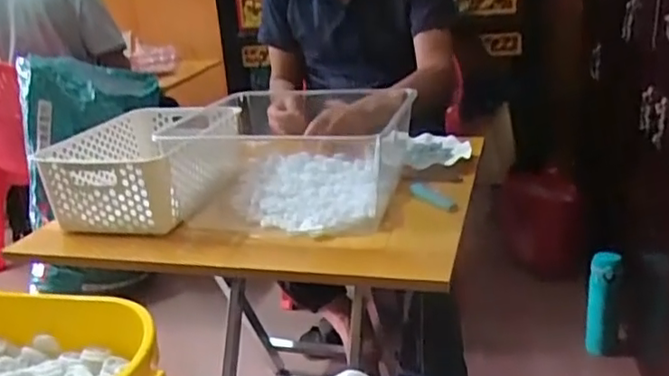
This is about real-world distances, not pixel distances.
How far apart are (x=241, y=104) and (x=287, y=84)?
30.84 inches

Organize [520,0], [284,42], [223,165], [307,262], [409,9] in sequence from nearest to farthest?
[307,262] → [223,165] → [284,42] → [520,0] → [409,9]

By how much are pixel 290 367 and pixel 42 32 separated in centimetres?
118.8

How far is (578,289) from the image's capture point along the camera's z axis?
77.77 inches

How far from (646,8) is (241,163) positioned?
36.56 inches

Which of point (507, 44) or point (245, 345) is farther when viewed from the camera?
point (507, 44)

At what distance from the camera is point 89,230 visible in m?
0.889

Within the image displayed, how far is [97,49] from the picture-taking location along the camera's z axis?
1898 millimetres

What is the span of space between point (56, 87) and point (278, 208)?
3.057 feet

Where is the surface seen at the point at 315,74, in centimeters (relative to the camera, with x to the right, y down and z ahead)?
(-5.2, -30.4, 171.2)

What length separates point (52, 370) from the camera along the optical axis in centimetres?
47.0

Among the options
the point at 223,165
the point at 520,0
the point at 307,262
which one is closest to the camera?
the point at 307,262

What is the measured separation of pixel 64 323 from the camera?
501mm

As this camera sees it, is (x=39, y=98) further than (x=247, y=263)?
Yes

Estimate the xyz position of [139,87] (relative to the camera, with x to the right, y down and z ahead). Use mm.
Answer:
(-477, -247, 1566)

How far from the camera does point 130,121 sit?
109.4 centimetres

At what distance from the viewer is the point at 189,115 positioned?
1.087 m

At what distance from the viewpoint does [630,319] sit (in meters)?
1.398

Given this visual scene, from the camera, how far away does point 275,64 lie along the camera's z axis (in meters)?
1.696

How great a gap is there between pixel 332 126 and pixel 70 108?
0.764 metres

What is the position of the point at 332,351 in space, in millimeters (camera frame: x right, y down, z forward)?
(-5, 345, 1353)

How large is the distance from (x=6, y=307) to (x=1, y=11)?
60.38 inches

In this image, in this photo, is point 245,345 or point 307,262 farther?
point 245,345
